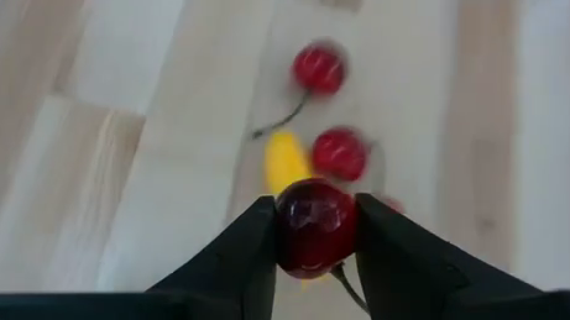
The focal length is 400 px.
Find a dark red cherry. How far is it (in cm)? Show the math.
Position in the image: (312, 225)
Endpoints: (315, 178), (318, 275)
Size in the image = sqrt((318 - 315)^2 + (275 - 178)^2) = 97 px
Physical size ≈ 2.3 cm
Distance = focal length * physical size / size in the image = 400 * 2.3 / 97 = 9.5 cm
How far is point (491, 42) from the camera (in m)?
0.215
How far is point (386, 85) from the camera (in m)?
0.198
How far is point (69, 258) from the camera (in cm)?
15.6
